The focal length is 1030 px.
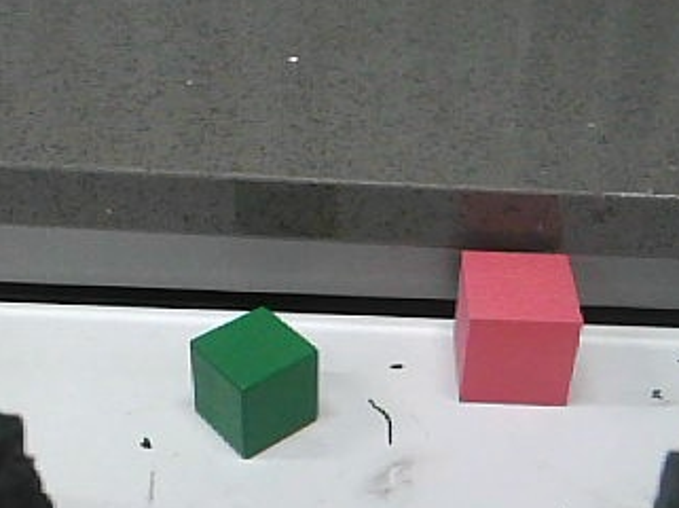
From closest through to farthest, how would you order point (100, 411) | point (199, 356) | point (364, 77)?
1. point (199, 356)
2. point (100, 411)
3. point (364, 77)

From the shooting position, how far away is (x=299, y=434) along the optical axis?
54.0 cm

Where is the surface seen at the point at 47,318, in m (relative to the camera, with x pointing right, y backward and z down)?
(-0.171, -0.616, 0.038)

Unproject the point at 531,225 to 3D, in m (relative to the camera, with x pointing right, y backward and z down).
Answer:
(0.108, -0.577, -0.016)

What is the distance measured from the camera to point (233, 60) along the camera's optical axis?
68.7cm

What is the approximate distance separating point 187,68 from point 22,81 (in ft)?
0.333

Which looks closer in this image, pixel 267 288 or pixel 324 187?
pixel 324 187

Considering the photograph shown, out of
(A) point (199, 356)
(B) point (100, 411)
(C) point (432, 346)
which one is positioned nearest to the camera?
(A) point (199, 356)

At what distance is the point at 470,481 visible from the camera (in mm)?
517

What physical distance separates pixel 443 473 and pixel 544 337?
0.284 ft

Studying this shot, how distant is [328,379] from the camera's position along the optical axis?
575mm

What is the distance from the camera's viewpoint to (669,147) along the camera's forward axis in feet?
1.985

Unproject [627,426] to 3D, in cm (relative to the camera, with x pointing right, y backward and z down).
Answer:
(15.3, -54.9, 9.2)

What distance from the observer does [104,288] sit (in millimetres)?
629

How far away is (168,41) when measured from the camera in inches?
27.90

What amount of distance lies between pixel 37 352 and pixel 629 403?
1.087ft

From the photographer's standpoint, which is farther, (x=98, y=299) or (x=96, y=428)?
(x=98, y=299)

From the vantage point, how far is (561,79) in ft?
2.212

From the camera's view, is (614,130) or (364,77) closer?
(614,130)

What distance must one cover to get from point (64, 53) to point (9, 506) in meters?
0.627

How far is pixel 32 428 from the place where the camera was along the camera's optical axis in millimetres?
543

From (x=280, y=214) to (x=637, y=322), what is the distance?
0.734 ft

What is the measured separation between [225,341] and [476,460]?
0.466ft
